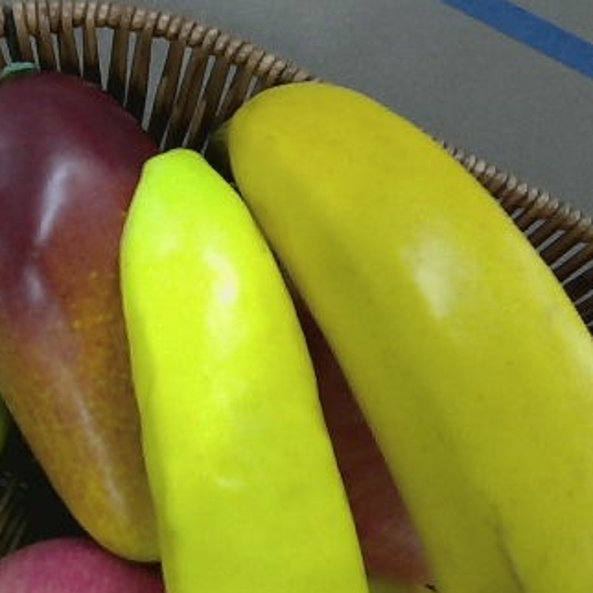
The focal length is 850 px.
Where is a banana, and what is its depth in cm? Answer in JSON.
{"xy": [487, 395], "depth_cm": 13.9}
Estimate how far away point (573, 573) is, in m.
0.136
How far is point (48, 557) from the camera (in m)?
0.193
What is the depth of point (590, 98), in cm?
26.9
